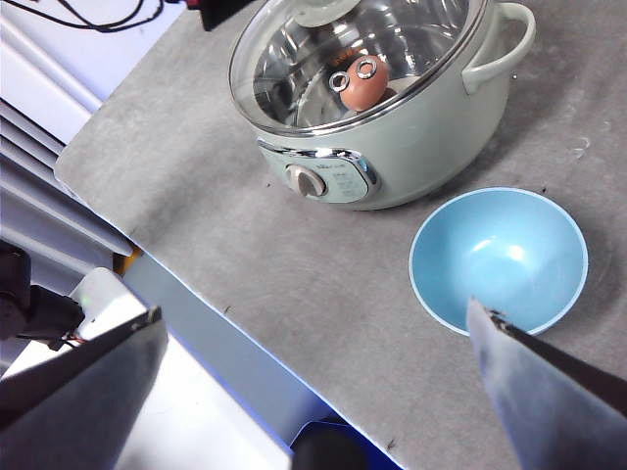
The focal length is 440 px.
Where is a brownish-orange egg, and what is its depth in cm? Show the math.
Position in the image: (362, 93)
Endpoints: (347, 78), (385, 89)
Apparent size = √((385 − 347)² + (89 − 78)²) = 40 px
True size ≈ 3.8 cm
Distance = focal length × true size / apparent size = 440 × 3.8 / 40 = 41.8 cm
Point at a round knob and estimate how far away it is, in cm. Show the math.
Position in the image: (304, 180)
Endpoints: (286, 172), (324, 191)
Apparent size = √((324 − 286)² + (191 − 172)²) = 42 px
True size ≈ 3.8 cm
Distance = focal length × true size / apparent size = 440 × 3.8 / 42 = 39.8 cm
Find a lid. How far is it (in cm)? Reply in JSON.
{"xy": [318, 66], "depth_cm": 48.9}
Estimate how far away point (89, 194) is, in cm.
68.9
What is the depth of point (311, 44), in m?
0.47
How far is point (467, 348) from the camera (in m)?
0.35
